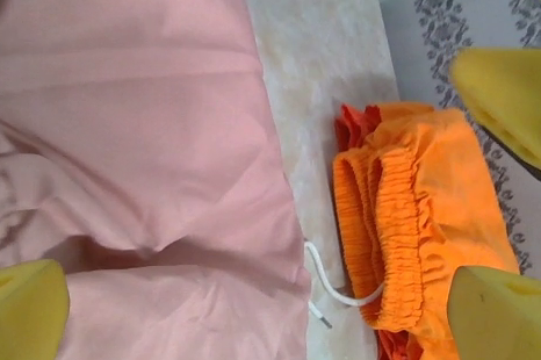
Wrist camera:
1. Robot, is the white drawstring at pixel [369, 299] under 54 centimetres from your finger tips?
A: Yes
B: No
A
2. How far apart are the fingertips and the pink cloth at pixel [95, 136]?
A: 19.0 centimetres
B: 27.9 centimetres
C: 12.9 centimetres
D: 41.0 centimetres
C
